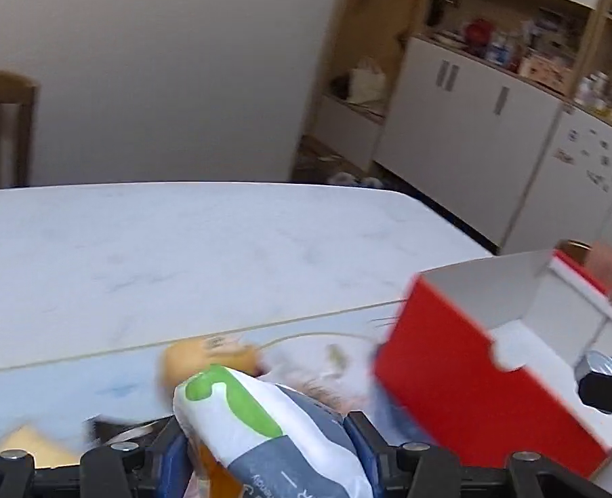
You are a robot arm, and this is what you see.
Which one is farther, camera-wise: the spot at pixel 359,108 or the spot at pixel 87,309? spot at pixel 359,108
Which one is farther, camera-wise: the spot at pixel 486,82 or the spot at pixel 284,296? spot at pixel 486,82
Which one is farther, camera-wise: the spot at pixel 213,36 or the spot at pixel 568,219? spot at pixel 568,219
